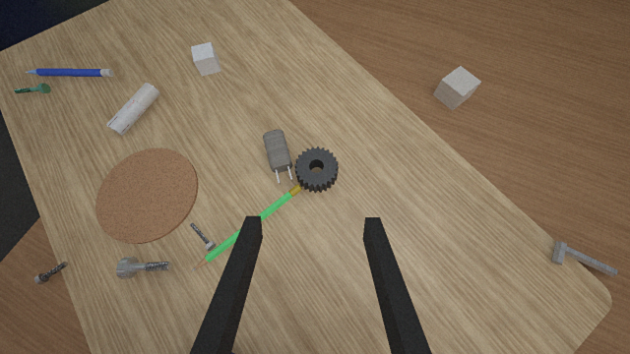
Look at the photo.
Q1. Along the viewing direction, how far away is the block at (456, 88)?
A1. 284mm

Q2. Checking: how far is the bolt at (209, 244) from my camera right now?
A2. 246mm

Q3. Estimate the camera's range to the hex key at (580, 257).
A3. 234mm

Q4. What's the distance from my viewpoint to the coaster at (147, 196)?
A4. 272mm

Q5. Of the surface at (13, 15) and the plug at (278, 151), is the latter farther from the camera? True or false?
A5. false

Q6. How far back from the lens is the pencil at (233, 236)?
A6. 251mm

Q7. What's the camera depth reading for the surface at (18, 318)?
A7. 240mm

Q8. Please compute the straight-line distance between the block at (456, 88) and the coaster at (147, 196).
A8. 340mm

